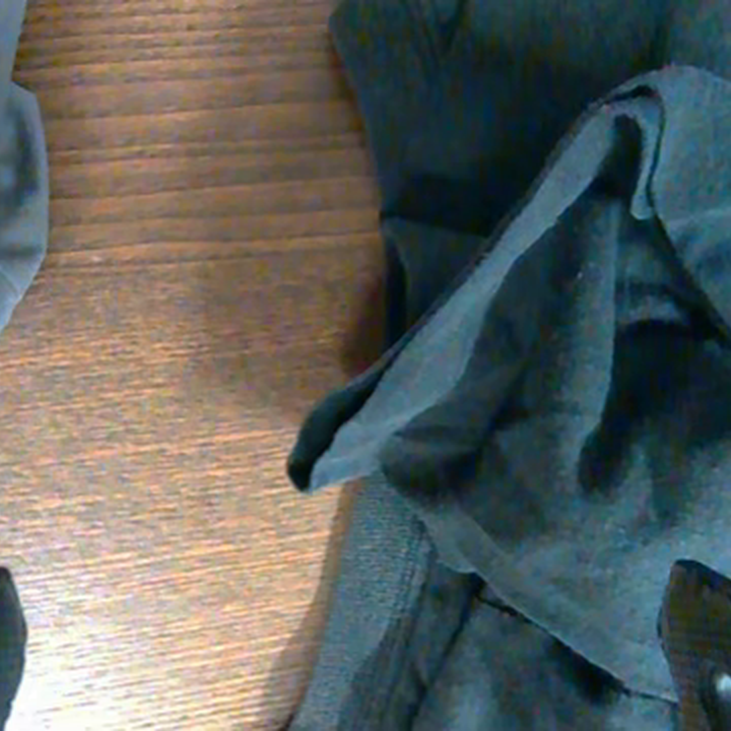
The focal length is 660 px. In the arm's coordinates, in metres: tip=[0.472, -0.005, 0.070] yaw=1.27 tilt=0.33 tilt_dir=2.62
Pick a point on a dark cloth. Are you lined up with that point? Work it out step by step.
Dark cloth: at (681, 382)
Spot straight below the gripper: (323, 475)
Gap right in the image ≈ 0.087 m
Gap up in the image ≈ 0.022 m
Image right, in the arm's axes = (cos(yaw), sin(yaw)) = (cos(1.27), sin(1.27)) = (0.296, 0.955)
Image up, in the arm's axes = (-sin(yaw), cos(yaw)) = (-0.955, 0.296)
Move = gap right × image right + gap up × image up = 0.087 × (0.296, 0.955) + 0.022 × (-0.955, 0.296) = (0.005, 0.090) m
New position = tip + move = (0.472, -0.005) + (0.005, 0.090) = (0.477, 0.085) m
Length of the move = √(0.005² + 0.090²) = 0.090 m
Lined up (within 0.02 m)? 0.090 ≥ 0.02, so no
